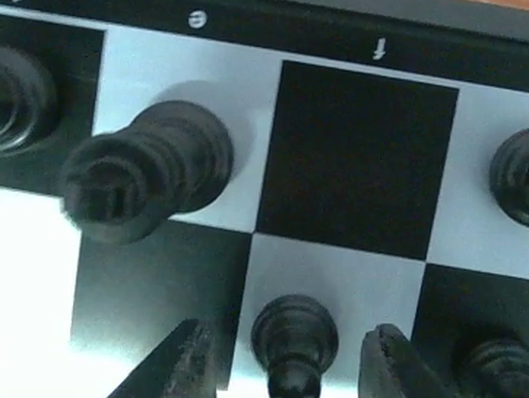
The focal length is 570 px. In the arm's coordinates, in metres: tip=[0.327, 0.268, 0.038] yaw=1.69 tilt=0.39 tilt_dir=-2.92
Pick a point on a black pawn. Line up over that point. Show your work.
Black pawn: pixel (294, 335)
Where the gripper would land: (294, 345)
Error right in the picture ~ 0.000 m
Error up in the picture ~ 0.002 m
Picture right, in the arm's axes = (cos(yaw), sin(yaw)) = (cos(1.69), sin(1.69)) = (-0.119, 0.993)
Picture up, in the arm's axes = (-sin(yaw), cos(yaw)) = (-0.993, -0.119)
Move = error right * picture right + error up * picture up = 0.000 * (-0.119, 0.993) + 0.002 * (-0.993, -0.119) = (-0.002, 0.000) m
Target = tip + move = (0.327, 0.268) + (-0.002, 0.000) = (0.325, 0.268) m
Distance to move = sqrt((-0.002)**2 + 0.000**2) = 0.002 m
Lined up already (within 0.02 m)? 0.002 < 0.02, so yes
